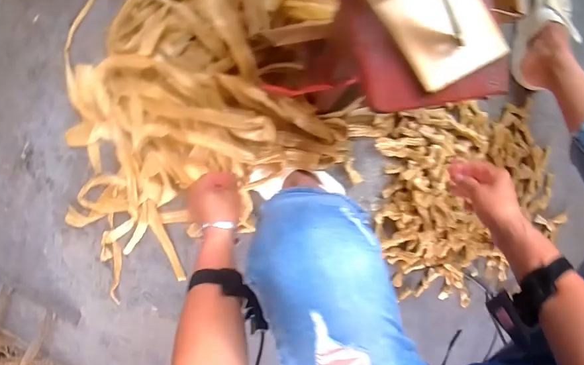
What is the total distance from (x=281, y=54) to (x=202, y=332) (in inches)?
18.24

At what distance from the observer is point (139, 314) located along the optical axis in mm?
917

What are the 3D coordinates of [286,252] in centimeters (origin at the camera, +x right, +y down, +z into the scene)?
(-0.3, 4.9, 28.3)

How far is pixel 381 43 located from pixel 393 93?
1.56 inches

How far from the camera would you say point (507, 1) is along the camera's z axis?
43.1 cm

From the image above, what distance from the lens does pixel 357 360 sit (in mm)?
293

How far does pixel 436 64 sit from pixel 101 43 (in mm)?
709

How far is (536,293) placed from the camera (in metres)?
0.349

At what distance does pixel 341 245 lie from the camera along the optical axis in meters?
0.279

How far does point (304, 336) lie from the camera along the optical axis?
0.284 m

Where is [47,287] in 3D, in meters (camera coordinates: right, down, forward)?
(-0.667, 0.266, 0.939)

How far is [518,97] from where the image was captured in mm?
676

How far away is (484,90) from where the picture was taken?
28.7cm

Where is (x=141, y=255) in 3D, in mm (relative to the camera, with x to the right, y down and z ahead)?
(-347, 162, 882)

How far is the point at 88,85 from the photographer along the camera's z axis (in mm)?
764
